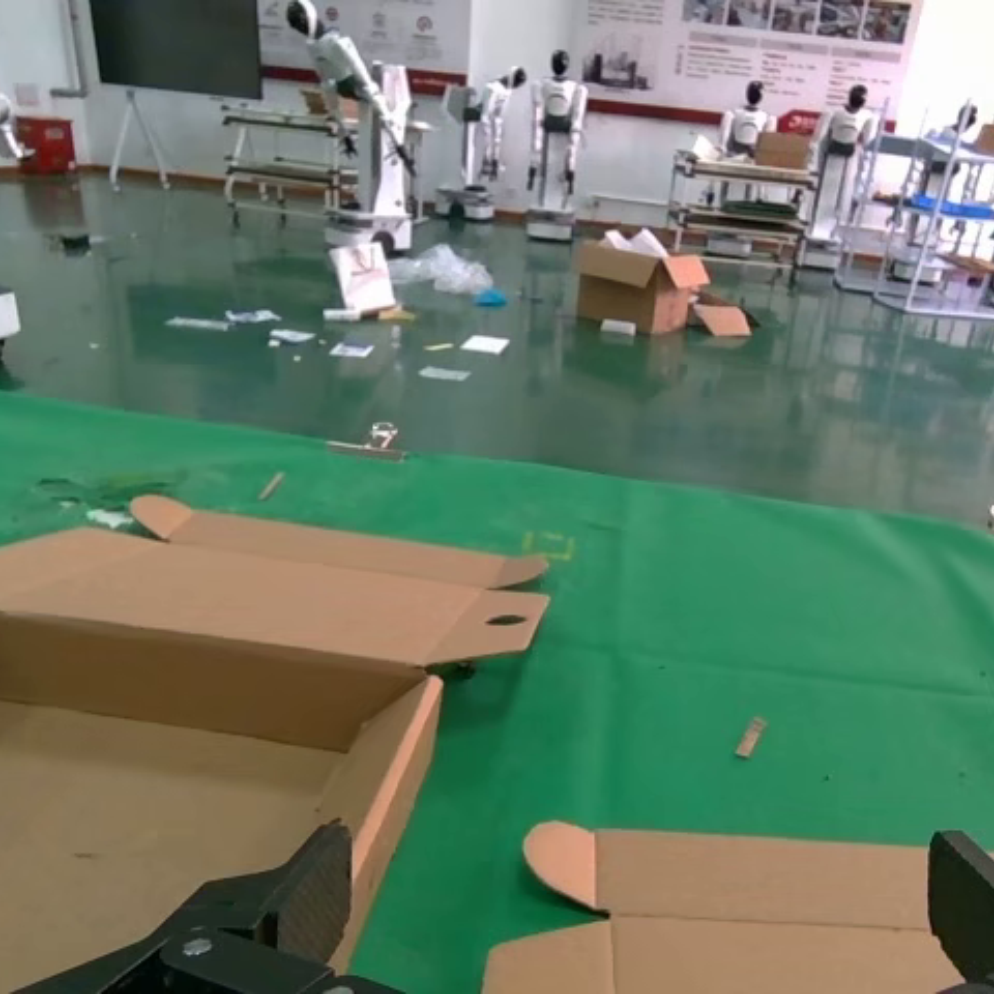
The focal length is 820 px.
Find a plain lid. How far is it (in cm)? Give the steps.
Pixel: (237, 533)
Edges: (134, 514), (535, 577)
Size in pixels = √((535 - 134)² + (577 - 514)²) = 406 px
True size ≈ 28.6 cm
Depth = focal length × true size / size in pixels = 820 × 28.6 / 406 = 57.8 cm
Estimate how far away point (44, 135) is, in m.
5.997
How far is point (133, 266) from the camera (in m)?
4.382
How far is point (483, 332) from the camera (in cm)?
396.5
